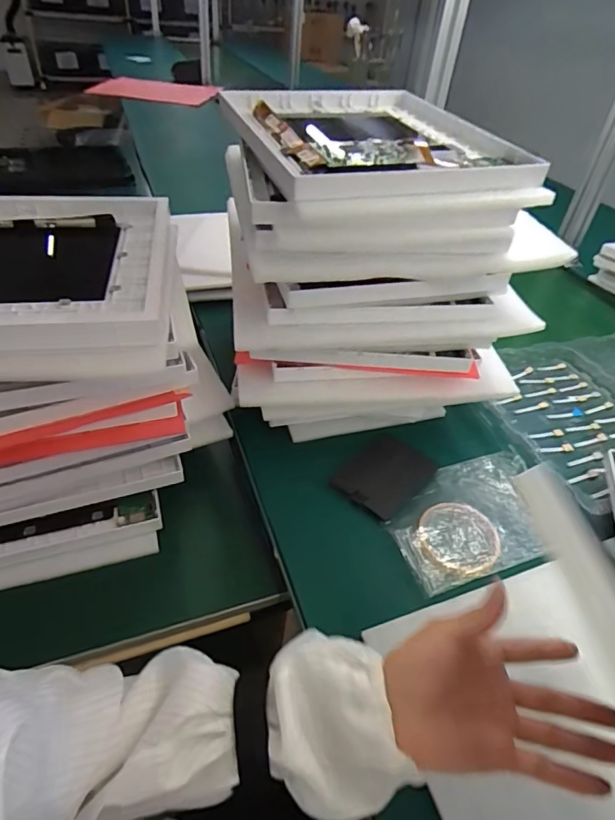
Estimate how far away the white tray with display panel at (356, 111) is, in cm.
53.7
